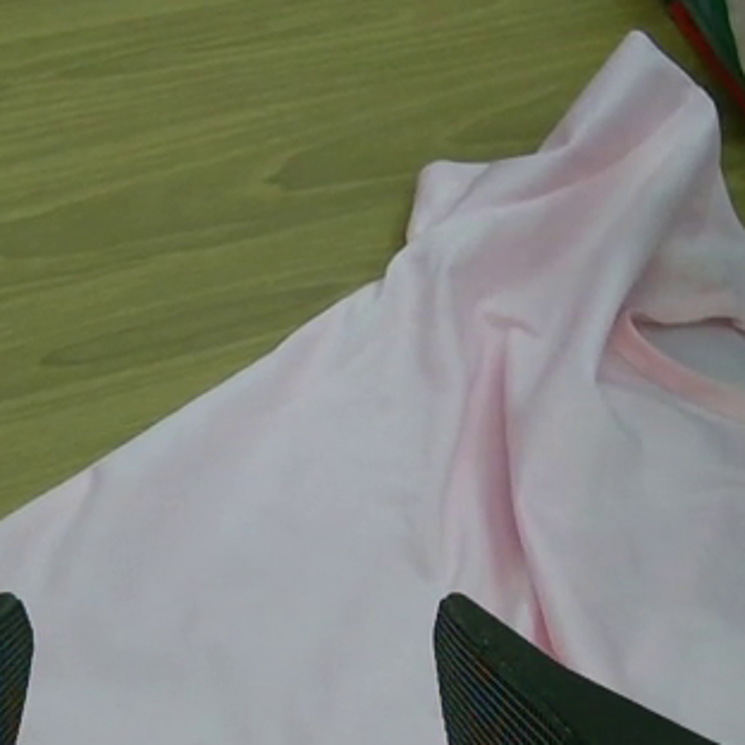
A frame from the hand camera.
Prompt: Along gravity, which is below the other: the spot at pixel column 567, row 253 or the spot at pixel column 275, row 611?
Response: spot at pixel column 275, row 611

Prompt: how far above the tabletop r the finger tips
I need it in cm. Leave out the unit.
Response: 22.8

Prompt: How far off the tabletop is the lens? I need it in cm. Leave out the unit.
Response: 37.2

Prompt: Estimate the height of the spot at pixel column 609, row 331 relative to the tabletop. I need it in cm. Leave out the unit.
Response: 1.6

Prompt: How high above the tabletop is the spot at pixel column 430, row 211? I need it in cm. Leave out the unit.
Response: 1.8

